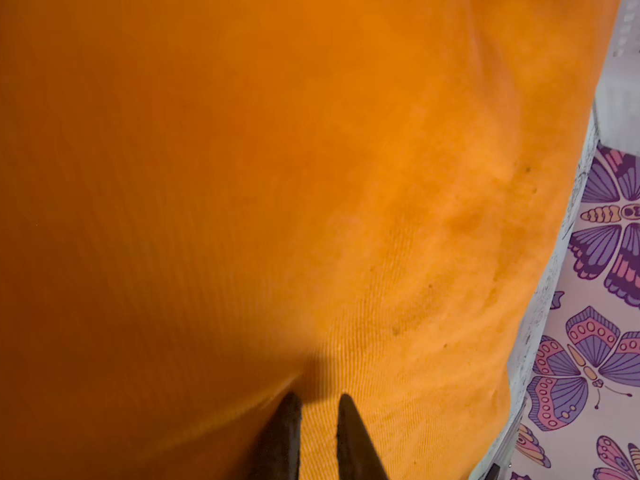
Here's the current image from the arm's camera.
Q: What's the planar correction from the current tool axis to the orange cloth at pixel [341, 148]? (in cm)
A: right: 0.5, up: 7.2
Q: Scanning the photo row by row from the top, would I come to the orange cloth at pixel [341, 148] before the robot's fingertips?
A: yes
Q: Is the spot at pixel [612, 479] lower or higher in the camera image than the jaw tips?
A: lower
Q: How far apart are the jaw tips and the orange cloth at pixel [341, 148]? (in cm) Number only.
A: 7.2
